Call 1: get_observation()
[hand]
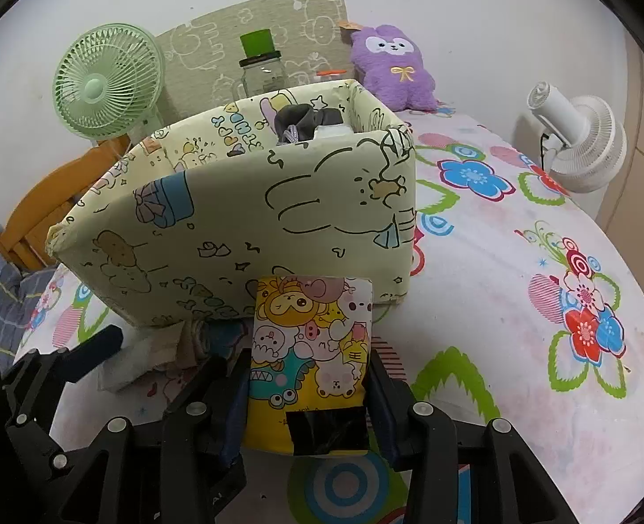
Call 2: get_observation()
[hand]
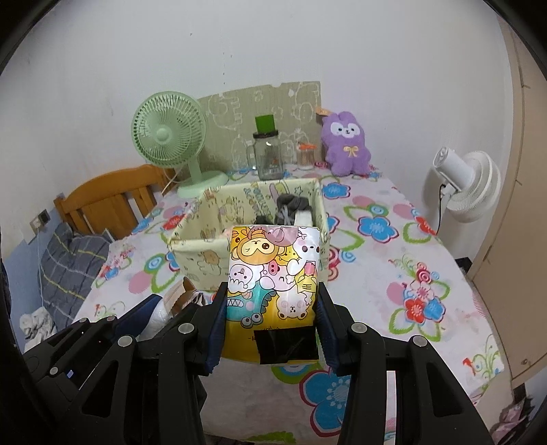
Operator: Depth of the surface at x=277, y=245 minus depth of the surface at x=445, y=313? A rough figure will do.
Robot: -8 cm
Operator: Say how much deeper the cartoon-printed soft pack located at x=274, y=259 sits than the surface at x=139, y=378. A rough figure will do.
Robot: 5 cm
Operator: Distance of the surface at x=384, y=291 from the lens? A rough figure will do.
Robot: 25 cm
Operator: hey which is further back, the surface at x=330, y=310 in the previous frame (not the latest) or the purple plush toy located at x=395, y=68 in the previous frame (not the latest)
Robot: The purple plush toy located at x=395, y=68 in the previous frame (not the latest)
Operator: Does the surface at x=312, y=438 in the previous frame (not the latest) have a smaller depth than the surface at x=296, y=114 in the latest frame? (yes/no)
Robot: Yes
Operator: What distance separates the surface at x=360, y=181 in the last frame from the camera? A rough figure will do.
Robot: 52 cm
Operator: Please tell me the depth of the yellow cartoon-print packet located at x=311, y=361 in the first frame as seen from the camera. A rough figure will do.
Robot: 10 cm
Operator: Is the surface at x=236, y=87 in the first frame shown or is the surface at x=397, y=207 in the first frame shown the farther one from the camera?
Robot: The surface at x=236, y=87 in the first frame shown
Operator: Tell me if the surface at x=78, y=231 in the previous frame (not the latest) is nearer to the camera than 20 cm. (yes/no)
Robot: Yes
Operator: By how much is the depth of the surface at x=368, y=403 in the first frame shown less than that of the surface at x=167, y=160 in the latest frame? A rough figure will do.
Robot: 40 cm
